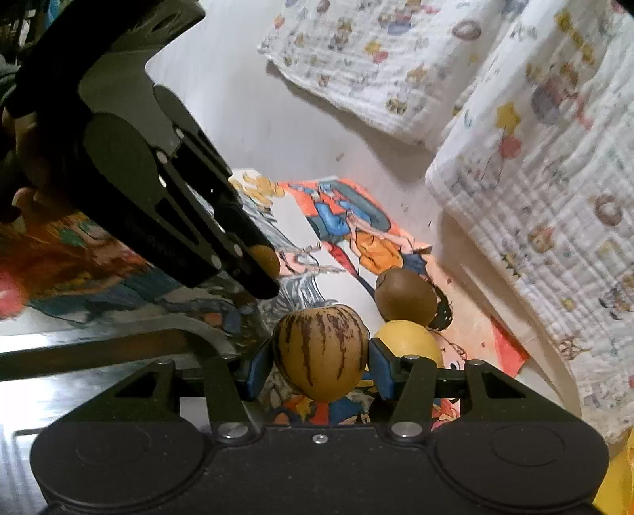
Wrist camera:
Input: Which is nearer to the camera, would you say: the striped melon-like fruit at (319,353) or pixel (483,244)?
Output: It's the striped melon-like fruit at (319,353).
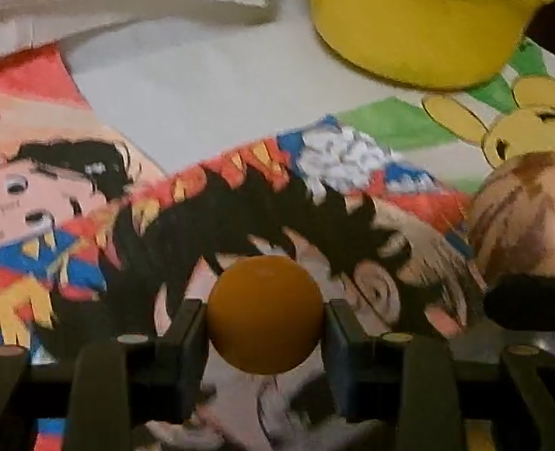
Input: Which is nearer to the camera, would you say: the small round orange fruit at (264,314) or the yellow bowl at (413,33)?
Output: It's the small round orange fruit.
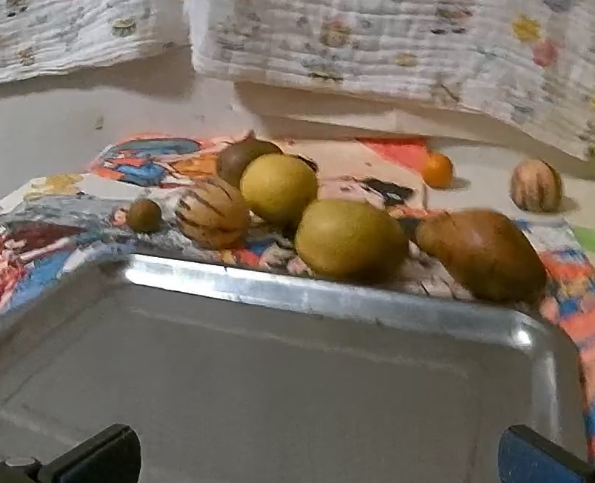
Input: Which is nearer to the camera, would you say: the pear at (350,238) or the tray at (550,371)?
Output: It's the tray.
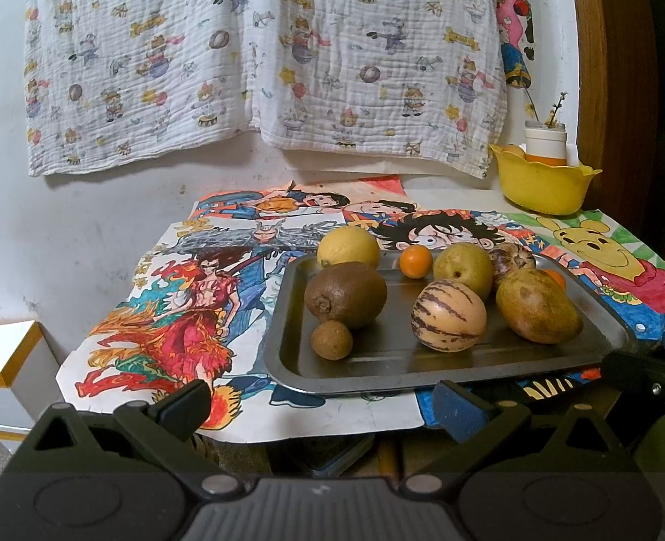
Input: Which is nearer to the camera, would you say: pixel (246,316) or the yellow bowl at (543,184)?
Output: It's pixel (246,316).
